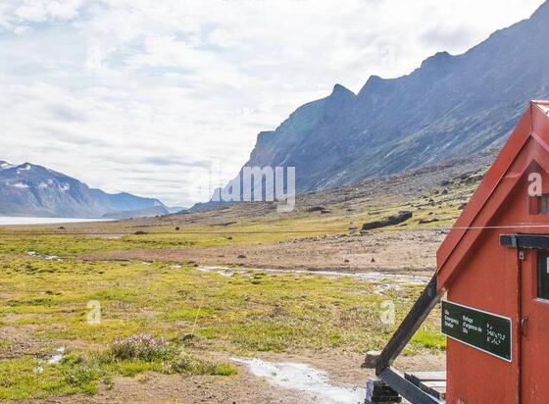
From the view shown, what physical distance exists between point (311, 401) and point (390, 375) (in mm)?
2888

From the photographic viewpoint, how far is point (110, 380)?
659 inches

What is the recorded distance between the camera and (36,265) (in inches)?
2231

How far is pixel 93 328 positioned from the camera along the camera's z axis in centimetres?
2478

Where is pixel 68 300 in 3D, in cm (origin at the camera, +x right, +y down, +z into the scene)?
(-1226, 589, 3333)

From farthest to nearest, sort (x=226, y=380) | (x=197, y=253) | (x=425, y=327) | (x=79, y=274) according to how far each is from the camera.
(x=197, y=253)
(x=79, y=274)
(x=425, y=327)
(x=226, y=380)

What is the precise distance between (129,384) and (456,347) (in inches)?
387

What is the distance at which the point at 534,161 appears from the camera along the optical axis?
8.85m

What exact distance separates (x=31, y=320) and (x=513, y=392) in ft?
77.1

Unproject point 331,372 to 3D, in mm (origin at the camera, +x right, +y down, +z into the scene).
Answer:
(1769, 5396, 18090)

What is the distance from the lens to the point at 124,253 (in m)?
76.7

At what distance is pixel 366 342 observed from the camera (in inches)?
860

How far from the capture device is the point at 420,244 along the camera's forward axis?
63.7 meters

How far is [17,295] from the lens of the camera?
35.4m

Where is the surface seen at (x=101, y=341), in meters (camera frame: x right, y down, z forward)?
(-6.81, 5.52, 22.07)

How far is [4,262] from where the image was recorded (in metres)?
60.2

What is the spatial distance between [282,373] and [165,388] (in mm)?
3835

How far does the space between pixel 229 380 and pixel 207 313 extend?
1173 centimetres

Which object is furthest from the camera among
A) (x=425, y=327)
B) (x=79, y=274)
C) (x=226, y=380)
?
(x=79, y=274)

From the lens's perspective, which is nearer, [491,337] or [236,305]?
[491,337]

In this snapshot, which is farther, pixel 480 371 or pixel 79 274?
pixel 79 274

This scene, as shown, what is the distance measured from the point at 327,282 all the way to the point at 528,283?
30.7 m

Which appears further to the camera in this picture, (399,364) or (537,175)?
(399,364)
